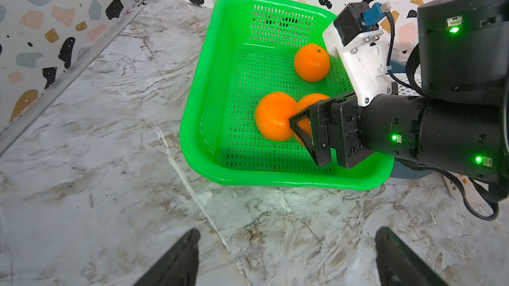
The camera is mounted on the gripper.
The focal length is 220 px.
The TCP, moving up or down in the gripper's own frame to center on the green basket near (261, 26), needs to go 1.7 in up.
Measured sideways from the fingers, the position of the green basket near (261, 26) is 2.1 in left.
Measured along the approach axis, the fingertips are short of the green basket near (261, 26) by 16.5 in.
